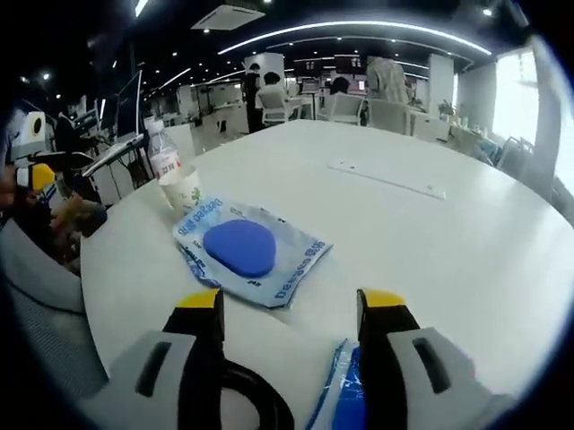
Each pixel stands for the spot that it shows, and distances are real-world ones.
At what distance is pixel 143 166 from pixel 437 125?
12.036 feet

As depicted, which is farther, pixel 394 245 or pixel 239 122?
pixel 239 122

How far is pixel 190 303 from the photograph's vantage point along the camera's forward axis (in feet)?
0.277

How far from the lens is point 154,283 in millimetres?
193

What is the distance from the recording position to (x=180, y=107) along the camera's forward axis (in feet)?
14.132

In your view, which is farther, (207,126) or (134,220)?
(207,126)

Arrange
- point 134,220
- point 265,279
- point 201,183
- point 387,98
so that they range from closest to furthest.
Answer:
point 265,279 → point 134,220 → point 201,183 → point 387,98

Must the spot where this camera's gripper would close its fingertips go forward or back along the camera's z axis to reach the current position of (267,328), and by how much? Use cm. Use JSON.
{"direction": "forward", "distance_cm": 2.9}

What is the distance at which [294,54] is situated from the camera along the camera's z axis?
367.0 centimetres

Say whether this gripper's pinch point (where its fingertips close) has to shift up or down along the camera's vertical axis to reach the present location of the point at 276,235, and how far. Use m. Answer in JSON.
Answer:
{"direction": "up", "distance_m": 0.024}

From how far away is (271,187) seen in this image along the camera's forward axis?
0.376 meters

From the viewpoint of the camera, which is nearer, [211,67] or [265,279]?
[265,279]

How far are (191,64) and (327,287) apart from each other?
6.498 metres

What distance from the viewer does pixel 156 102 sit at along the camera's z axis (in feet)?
12.778

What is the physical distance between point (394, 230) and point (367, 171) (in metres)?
0.208

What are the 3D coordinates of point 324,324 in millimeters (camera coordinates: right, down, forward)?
(33, 110, 157)

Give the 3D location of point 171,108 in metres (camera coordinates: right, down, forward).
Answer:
(-3.556, -3.084, 4.260)

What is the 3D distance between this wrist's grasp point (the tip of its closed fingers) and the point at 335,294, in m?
0.076

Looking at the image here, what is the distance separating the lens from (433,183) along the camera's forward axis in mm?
366

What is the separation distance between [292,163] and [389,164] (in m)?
0.264

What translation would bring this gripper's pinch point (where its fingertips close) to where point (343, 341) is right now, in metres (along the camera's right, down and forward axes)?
(0.037, 0.064, 0.010)

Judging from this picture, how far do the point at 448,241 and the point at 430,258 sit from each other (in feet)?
0.205

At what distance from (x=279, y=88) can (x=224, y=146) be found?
8.039ft

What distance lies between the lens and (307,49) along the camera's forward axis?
3473 millimetres

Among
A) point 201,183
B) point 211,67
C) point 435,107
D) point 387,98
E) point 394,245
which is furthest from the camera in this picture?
point 211,67

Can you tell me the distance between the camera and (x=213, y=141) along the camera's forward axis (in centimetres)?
379.8

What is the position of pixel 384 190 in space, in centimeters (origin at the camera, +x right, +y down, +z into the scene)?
(19.0, -4.2, 34.7)
